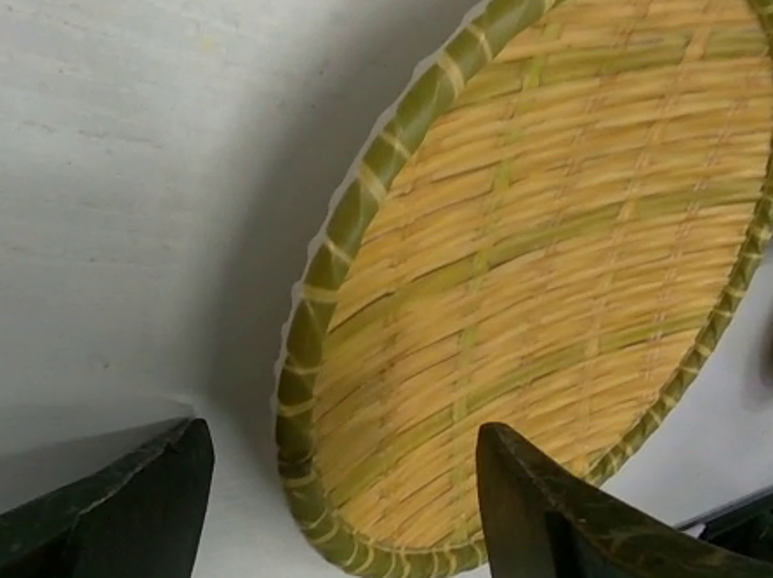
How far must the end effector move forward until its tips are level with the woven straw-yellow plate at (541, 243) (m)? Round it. Approx. 0.05m
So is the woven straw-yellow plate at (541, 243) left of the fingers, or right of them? Right
